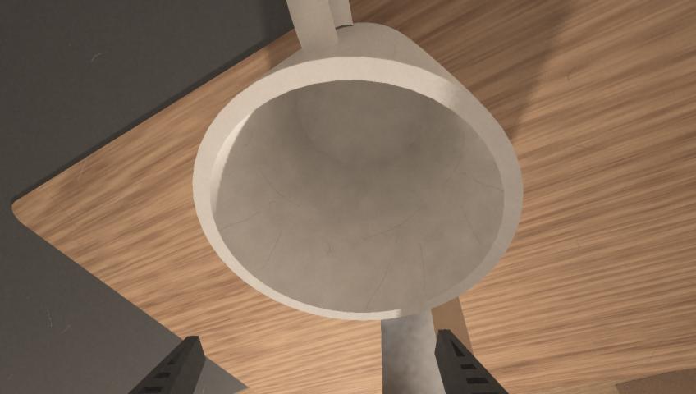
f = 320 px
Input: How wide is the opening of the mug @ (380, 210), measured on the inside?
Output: Approximately 84 millimetres.
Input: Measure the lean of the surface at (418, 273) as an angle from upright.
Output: Approximately 2 deg.
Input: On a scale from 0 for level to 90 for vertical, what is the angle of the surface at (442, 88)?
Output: Approximately 0 deg.
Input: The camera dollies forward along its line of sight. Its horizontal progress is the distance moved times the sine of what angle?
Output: Approximately 36 deg.
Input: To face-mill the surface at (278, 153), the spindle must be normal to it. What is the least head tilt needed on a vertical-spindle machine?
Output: Approximately 87 deg.
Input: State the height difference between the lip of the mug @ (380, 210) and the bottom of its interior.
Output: Approximately 101 millimetres.
